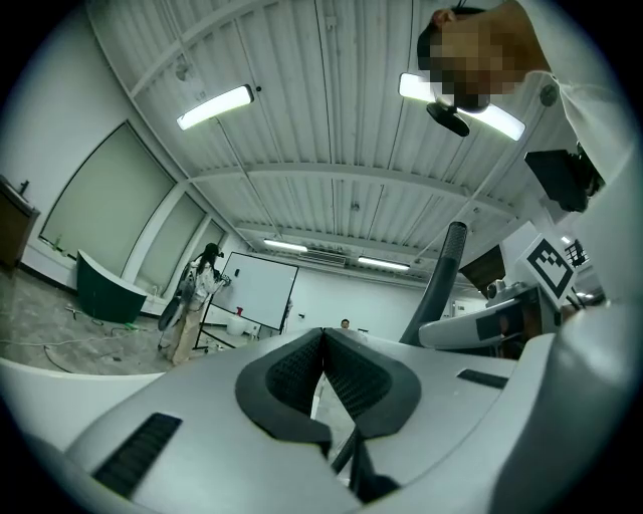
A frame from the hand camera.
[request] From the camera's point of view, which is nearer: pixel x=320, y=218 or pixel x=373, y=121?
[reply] Pixel x=373, y=121.
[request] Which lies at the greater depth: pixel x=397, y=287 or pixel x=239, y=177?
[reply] Pixel x=397, y=287.
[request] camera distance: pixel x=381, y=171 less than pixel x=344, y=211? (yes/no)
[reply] Yes.
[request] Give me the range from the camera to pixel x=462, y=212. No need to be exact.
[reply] 226 cm.
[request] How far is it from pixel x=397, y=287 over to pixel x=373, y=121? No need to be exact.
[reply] 518 cm.
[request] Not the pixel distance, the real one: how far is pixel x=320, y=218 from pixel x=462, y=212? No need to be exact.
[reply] 304 cm.
